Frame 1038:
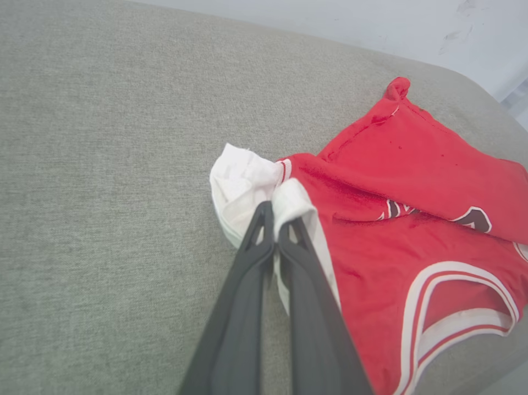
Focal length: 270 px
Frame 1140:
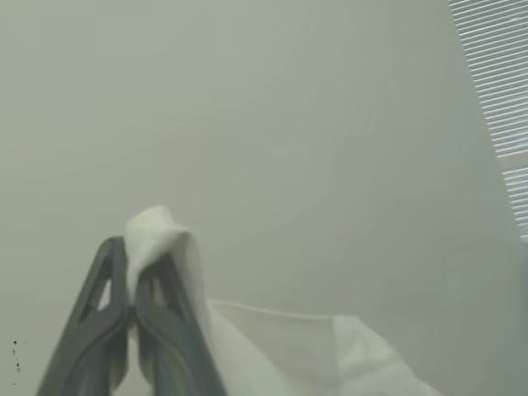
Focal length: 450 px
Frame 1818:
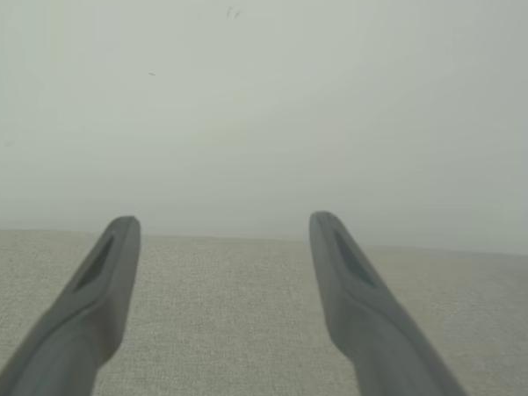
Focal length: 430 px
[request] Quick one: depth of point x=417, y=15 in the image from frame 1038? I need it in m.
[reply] 0.611 meters
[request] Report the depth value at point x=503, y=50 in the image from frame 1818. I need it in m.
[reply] 0.638 meters
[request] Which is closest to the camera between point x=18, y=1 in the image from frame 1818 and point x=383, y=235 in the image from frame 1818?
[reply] Point x=18, y=1 in the image from frame 1818
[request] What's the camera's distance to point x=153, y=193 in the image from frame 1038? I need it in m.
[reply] 0.196 meters
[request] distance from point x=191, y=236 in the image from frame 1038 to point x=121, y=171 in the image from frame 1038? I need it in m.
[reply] 0.069 meters
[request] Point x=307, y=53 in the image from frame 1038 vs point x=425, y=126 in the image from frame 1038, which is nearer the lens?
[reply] Point x=425, y=126 in the image from frame 1038
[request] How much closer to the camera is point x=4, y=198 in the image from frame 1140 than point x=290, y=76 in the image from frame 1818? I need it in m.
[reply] 0.155 meters
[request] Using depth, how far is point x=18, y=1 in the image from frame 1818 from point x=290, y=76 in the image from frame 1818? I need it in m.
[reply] 0.380 meters
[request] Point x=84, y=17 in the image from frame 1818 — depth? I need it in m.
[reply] 0.564 meters
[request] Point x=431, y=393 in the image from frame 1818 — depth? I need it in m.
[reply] 0.062 meters
